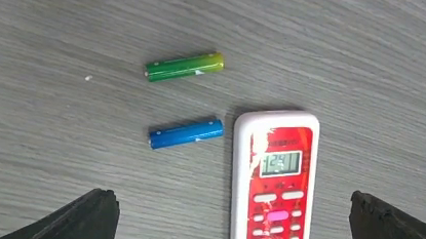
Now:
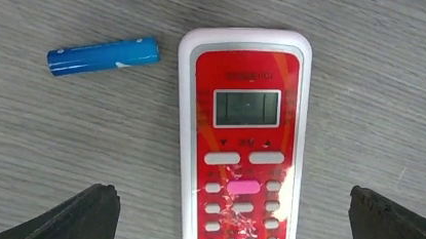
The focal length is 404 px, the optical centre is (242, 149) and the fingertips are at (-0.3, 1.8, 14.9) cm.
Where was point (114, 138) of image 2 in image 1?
[185, 188]
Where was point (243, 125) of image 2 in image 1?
[278, 174]
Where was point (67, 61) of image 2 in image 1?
[161, 138]
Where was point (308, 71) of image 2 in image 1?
[317, 137]
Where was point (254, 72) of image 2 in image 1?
[286, 140]
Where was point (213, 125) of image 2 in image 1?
[259, 176]
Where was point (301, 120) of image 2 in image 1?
[313, 168]
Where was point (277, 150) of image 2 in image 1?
[299, 189]
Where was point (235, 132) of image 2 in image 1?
[273, 179]
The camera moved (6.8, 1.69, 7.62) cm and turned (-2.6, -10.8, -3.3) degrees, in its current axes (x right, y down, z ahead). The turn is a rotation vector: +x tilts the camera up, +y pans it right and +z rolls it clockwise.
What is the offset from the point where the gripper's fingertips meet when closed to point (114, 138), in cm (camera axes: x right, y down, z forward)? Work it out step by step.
In image 1: (185, 188)
Lens distortion: small
Without the rotation = (185, 188) rotated by (2.6, 10.8, 3.3) degrees = (260, 168)
Parallax in x = 260 - 114 = 146 px
Pixels from centre = 260 - 242 = 18 px
Depth = (focal length * move right - pixels from centre * move ahead) / parallax = (404 * 6.8 - 18 * 7.62) / 146 = (2747.2 - 137.16) / 146 = 2610.04 / 146 = 17.9 cm
Right of the camera = (x - centre x) * depth / focal length = (114 - 242) * 17.9 / 404 = -5.7 cm
Down from the camera = (y - centre y) * depth / focal length = (138 - 149) * 17.9 / 404 = -0.5 cm
From the fingertips = (right, down, depth) - fingertips = (-5.7, -0.5, 17.9) - (-0.3, 1.8, 14.9) = (-5.4, -2.3, 3.0) cm
Is that point where the fingertips would close? no
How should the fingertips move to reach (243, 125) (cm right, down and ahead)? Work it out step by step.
In image 1: (278, 174)
Lens distortion: small
Without the rotation = (278, 174) rotated by (2.6, 10.8, 3.3) degrees = (356, 160)
Parallax in x = 356 - 243 = 113 px
Pixels from centre = 356 - 242 = 114 px
Depth = (focal length * move right - pixels from centre * move ahead) / parallax = (404 * 6.8 - 114 * 7.62) / 113 = (2747.2 - 868.68) / 113 = 1878.52 / 113 = 16.6 cm
Right of the camera = (x - centre x) * depth / focal length = (243 - 242) * 16.6 / 404 = 0.0 cm
Down from the camera = (y - centre y) * depth / focal length = (125 - 149) * 16.6 / 404 = -1.0 cm
From the fingertips = (right, down, depth) - fingertips = (0.0, -1.0, 16.6) - (-0.3, 1.8, 14.9) = (0.3, -2.8, 1.7) cm
Is that point where the fingertips would close? no
